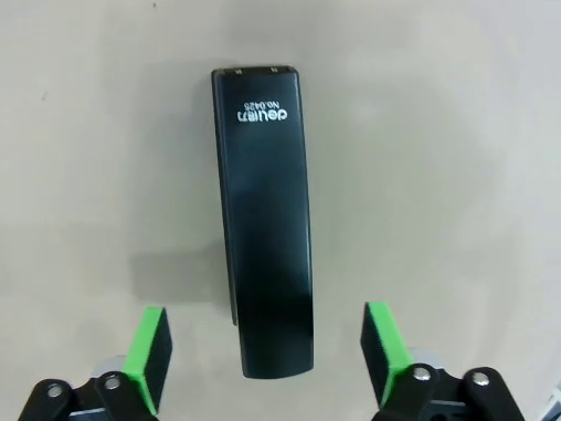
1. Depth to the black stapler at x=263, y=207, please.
13.0 cm
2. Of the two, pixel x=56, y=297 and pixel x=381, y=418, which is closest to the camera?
Pixel x=381, y=418
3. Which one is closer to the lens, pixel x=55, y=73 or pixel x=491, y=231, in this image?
Pixel x=55, y=73
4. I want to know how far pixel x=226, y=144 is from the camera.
12.6 cm
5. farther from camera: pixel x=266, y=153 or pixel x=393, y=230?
Pixel x=393, y=230
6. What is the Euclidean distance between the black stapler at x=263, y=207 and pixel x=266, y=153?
1.7 cm
